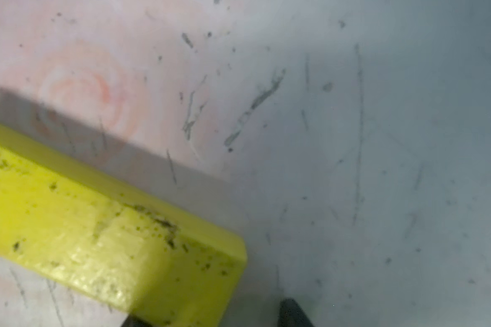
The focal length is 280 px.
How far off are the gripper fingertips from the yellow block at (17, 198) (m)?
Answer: 0.067 m
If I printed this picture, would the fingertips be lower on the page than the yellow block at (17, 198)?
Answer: yes
